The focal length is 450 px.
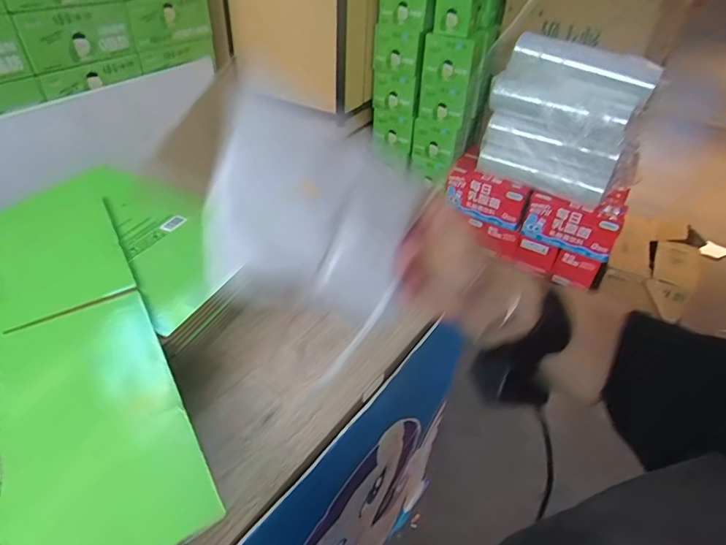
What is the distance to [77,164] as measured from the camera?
1562 millimetres

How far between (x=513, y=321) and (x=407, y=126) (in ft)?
6.120

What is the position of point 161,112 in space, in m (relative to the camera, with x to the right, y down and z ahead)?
(-0.792, -0.629, 1.746)

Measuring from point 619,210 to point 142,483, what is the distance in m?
1.971

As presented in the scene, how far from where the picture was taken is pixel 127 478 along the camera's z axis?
0.424 metres

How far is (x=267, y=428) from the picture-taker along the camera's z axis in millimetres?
578

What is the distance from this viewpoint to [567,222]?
1.847 m

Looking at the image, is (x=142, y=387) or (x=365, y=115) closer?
(x=142, y=387)

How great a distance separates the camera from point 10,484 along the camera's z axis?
41.6 centimetres

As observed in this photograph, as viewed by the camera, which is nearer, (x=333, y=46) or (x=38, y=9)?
(x=38, y=9)

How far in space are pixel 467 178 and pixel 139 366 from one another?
1737mm

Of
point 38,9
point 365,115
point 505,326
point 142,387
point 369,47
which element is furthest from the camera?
point 365,115

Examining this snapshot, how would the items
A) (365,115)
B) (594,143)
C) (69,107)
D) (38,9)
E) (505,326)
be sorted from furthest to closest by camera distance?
(365,115) → (594,143) → (69,107) → (38,9) → (505,326)

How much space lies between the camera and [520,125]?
1.789m

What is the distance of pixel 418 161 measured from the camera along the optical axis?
6.929 feet

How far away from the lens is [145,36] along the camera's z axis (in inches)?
63.63

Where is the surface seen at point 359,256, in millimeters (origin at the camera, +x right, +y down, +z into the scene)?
(-2, -8, 235)

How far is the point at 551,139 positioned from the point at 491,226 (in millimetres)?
453

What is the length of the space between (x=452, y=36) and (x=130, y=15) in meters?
1.179

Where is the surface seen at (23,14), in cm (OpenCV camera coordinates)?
(-97.2, -73.6, 127.3)

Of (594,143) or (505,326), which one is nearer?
(505,326)

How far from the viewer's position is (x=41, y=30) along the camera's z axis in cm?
133.1

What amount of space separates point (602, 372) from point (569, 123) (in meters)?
1.584
